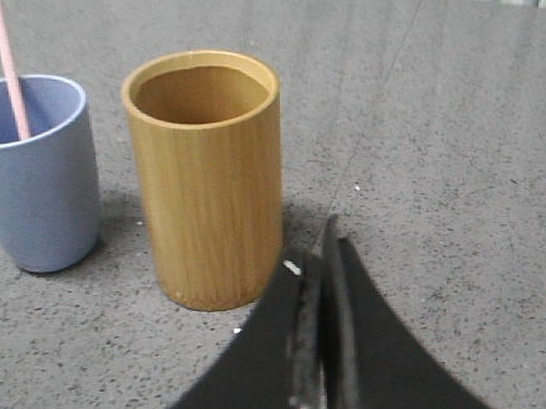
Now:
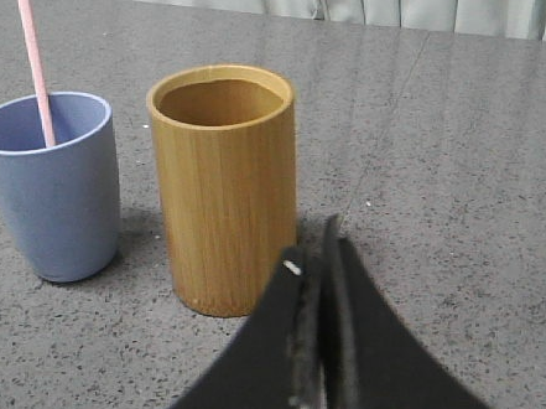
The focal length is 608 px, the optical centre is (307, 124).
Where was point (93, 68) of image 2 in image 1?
[72, 33]
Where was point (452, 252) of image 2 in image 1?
[442, 241]
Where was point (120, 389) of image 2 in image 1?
[102, 388]
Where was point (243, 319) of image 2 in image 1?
[228, 313]
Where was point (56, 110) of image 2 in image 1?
[28, 95]
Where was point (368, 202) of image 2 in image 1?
[357, 186]
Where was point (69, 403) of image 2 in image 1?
[50, 403]
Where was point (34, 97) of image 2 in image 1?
[4, 81]
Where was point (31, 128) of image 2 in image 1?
[2, 117]
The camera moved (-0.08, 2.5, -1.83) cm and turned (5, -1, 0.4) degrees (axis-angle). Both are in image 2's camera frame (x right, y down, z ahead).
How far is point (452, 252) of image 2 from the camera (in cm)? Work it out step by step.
Same point in image 1: (442, 241)
Lens distortion: small
Without the rotation = (442, 241) rotated by (-5, 1, -0.4) degrees = (457, 297)
Disparity in y = 297 - 252 = 45 px
Pixels from centre = 297 - 124 = 173 px
Depth = (focal length · move down - pixels from centre · move ahead) / disparity = (608 · 2.5 - 173 · (-1.83)) / 45 = (1520 - (-316.59)) / 45 = 1836.59 / 45 = 40.8 cm
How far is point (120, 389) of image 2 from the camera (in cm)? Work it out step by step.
Same point in image 1: (102, 388)
Lens distortion: small
Without the rotation = (102, 388) rotated by (-5, 1, -0.4) degrees = (107, 453)
Disparity in y = 453 - 389 = 64 px
Pixels from centre = 453 - 124 = 329 px
Depth = (focal length · move down - pixels from centre · move ahead) / disparity = (608 · 2.5 - 329 · (-1.83)) / 64 = (1520 - (-602.07)) / 64 = 2122.07 / 64 = 33.2 cm
